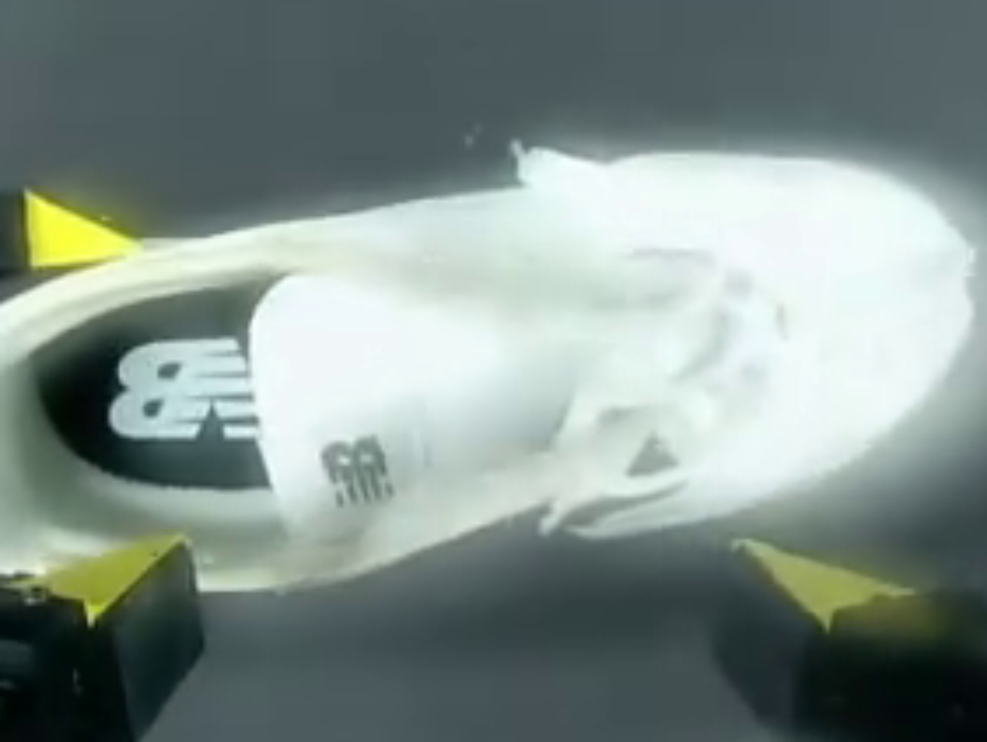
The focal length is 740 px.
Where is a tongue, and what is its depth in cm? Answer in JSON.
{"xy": [397, 397], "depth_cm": 13.9}
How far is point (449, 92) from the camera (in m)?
0.228
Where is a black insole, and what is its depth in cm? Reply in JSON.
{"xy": [148, 390], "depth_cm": 17.9}
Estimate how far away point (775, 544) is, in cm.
23.1
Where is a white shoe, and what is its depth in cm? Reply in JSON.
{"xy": [239, 435], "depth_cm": 18.5}
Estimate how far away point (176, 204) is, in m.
0.221
